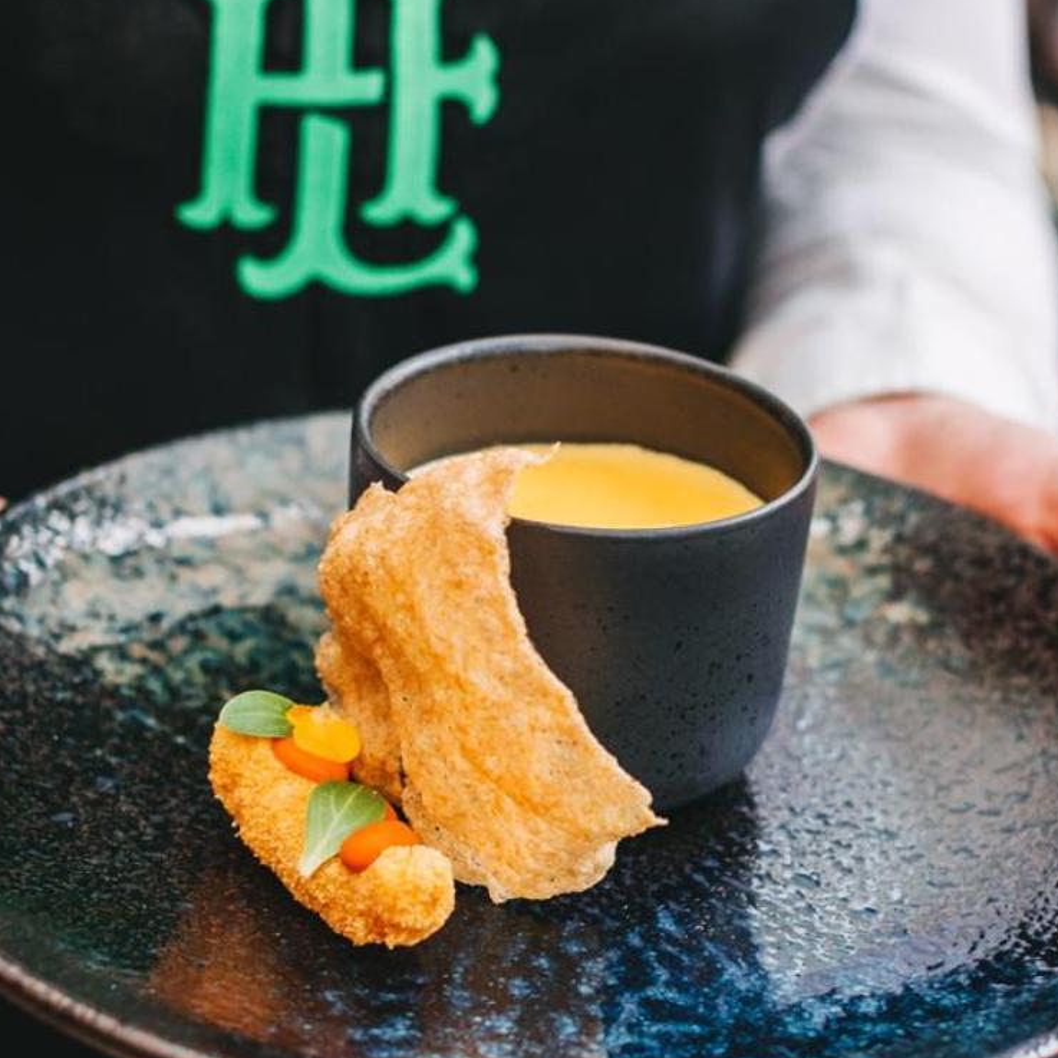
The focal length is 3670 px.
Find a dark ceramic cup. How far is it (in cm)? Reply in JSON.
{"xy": [630, 584], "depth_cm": 73.9}
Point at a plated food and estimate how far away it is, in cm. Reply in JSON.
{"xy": [427, 725], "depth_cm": 76.6}
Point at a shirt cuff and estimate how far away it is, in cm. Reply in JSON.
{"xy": [902, 350], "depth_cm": 94.5}
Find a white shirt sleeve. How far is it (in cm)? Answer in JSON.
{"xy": [932, 45], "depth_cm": 103.5}
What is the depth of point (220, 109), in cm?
89.6
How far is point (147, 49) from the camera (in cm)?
88.5
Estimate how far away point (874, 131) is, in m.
1.04
